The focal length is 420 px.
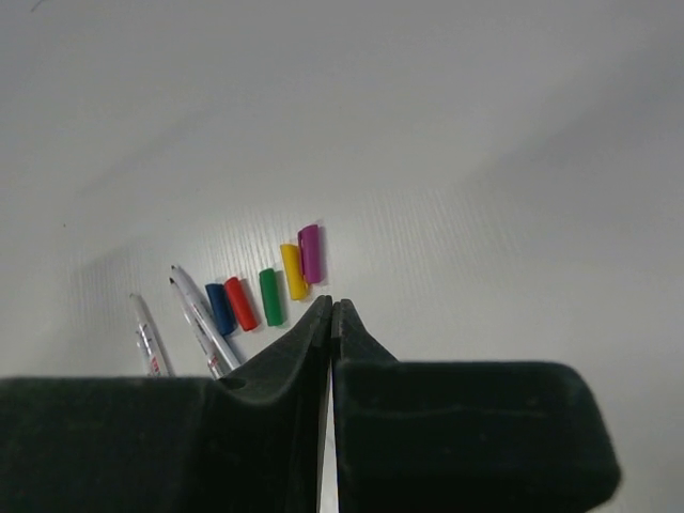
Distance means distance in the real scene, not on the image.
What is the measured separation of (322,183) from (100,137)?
252 millimetres

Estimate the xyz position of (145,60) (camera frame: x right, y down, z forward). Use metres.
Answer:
(-0.196, -0.185, 0.400)

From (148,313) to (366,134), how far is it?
23.6cm

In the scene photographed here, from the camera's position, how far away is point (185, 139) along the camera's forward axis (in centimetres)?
36.8

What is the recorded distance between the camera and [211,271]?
1.111ft

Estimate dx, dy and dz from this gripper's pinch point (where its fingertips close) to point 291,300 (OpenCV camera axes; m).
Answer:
(-0.040, 0.018, 0.159)

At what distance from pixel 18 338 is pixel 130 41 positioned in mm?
316

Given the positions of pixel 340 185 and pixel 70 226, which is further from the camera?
pixel 70 226

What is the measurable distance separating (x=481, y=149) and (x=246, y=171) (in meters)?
0.182

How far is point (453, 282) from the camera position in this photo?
0.269m

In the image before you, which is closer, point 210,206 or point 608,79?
point 608,79

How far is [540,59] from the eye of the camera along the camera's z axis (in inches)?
10.49

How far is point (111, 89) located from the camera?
1.352 feet

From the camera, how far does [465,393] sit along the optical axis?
0.034 m

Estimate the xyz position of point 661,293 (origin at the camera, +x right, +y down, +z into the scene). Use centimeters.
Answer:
(17.1, 2.2, 22.8)

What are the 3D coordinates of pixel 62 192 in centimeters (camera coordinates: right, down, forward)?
(-29.0, -6.1, 42.0)

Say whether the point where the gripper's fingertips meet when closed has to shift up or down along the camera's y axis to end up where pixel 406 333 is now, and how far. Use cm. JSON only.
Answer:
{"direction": "down", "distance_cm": 3.6}

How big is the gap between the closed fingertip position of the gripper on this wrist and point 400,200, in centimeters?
15.3

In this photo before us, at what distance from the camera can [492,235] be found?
0.264 metres

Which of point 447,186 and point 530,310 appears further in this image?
point 447,186

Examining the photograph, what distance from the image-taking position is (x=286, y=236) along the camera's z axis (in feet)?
1.040

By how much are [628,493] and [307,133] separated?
0.303m

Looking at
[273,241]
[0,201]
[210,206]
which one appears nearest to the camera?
[273,241]

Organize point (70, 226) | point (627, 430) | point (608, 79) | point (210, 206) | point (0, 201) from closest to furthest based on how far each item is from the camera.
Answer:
point (627, 430) → point (608, 79) → point (210, 206) → point (70, 226) → point (0, 201)

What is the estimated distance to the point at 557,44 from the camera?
10.38 inches

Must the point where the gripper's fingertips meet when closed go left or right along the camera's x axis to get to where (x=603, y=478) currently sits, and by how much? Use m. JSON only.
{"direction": "right", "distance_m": 0.021}

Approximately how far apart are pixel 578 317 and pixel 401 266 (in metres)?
0.110
